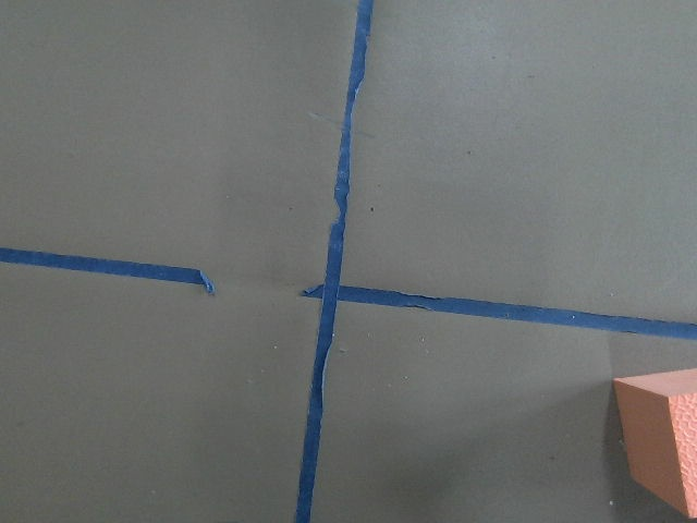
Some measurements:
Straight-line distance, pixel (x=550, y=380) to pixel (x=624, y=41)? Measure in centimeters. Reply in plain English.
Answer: The straight-line distance between pixel (x=550, y=380) and pixel (x=624, y=41) is 22.5 cm.
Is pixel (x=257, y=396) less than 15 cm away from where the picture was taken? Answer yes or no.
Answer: no
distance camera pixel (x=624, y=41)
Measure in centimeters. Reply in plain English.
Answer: From the lens, pixel (x=624, y=41) is about 32.8 cm away.
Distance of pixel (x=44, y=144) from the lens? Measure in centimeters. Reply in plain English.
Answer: In camera coordinates, pixel (x=44, y=144) has a depth of 35.5 cm.
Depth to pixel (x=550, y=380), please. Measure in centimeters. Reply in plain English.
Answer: The distance between the lens and pixel (x=550, y=380) is 31.5 cm.
